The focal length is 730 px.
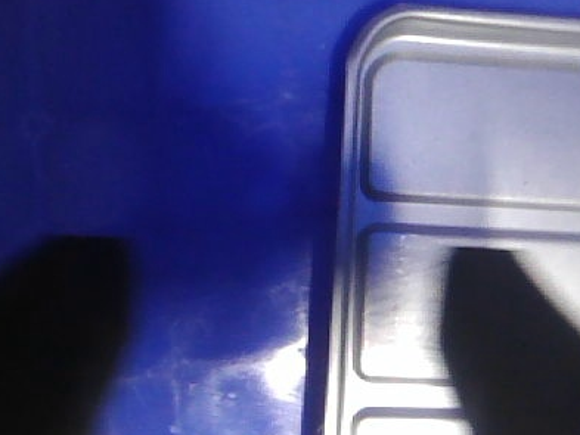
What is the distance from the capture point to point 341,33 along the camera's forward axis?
16.4 cm

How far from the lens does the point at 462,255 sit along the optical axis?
112 millimetres

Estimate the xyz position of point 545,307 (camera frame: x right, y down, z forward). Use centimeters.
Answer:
(3.3, 1.1, 9.7)

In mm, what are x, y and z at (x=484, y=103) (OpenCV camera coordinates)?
(43, -25, 159)

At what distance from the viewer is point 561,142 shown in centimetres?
16.0

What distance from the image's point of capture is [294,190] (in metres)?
0.167

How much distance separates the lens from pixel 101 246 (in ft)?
0.363

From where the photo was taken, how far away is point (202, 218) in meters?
0.169

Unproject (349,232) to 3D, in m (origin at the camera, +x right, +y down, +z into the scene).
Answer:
(0.013, 0.003, 0.163)

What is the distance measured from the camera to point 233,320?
0.171 m

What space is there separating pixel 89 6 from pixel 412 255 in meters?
0.094

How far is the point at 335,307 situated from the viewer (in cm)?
16.4

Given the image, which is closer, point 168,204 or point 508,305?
point 508,305

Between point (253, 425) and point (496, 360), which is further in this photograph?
point (253, 425)

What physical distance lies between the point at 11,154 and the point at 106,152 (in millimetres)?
22

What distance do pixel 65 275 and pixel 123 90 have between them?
7.8 cm

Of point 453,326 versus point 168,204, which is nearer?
point 453,326

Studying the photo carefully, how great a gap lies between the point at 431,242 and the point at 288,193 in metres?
0.034

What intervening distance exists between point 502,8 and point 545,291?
0.083 metres

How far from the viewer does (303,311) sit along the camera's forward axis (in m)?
0.170
